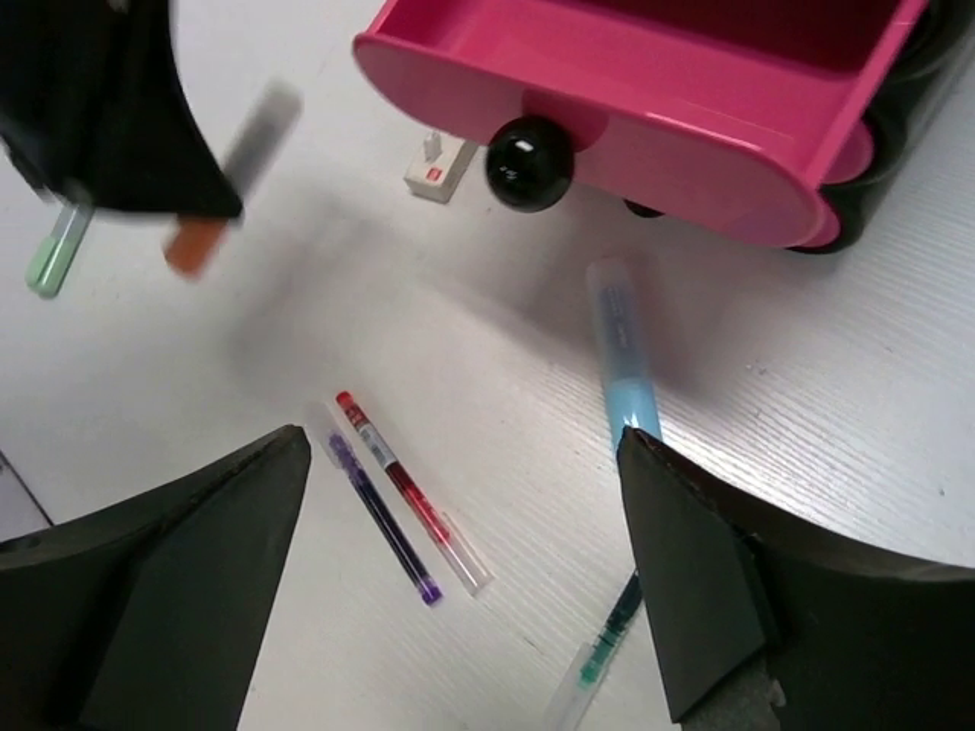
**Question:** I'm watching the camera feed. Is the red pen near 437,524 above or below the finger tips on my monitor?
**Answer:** In the photo, the red pen near 437,524 is below the finger tips.

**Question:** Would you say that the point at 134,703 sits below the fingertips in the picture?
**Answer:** Yes.

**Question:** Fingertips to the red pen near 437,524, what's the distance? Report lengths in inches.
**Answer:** The gap is 7.3 inches.

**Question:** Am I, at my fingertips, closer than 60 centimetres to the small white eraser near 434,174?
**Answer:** Yes

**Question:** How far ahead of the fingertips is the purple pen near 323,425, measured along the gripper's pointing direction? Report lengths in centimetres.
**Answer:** About 12.5 centimetres along the axis.

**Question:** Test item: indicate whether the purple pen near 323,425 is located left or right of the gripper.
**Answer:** Left!

